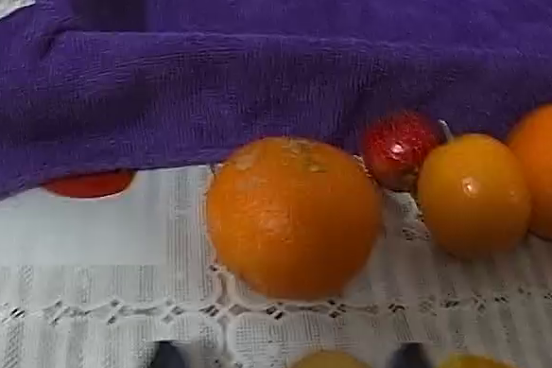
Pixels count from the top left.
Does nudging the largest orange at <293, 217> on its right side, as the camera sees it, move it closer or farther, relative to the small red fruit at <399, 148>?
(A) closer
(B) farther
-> (B)
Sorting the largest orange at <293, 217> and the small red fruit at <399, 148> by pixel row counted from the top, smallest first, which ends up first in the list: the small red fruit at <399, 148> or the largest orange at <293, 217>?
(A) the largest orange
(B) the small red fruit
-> (B)
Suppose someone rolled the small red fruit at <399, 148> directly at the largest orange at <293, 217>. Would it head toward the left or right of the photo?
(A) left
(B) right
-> (A)
